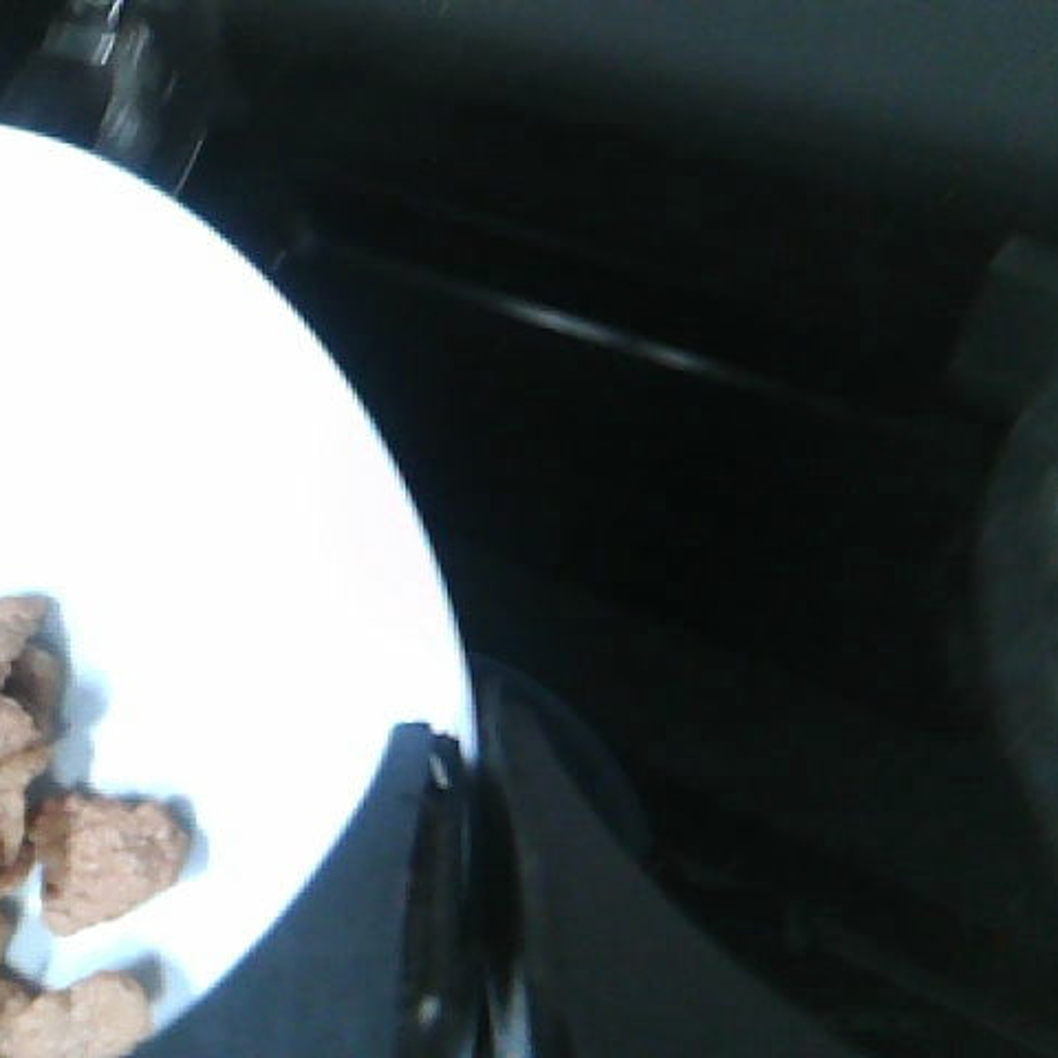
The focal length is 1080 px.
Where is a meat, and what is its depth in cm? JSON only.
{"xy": [109, 854], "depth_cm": 13.5}
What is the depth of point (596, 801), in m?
0.256
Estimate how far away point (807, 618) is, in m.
0.260
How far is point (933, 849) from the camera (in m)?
0.237
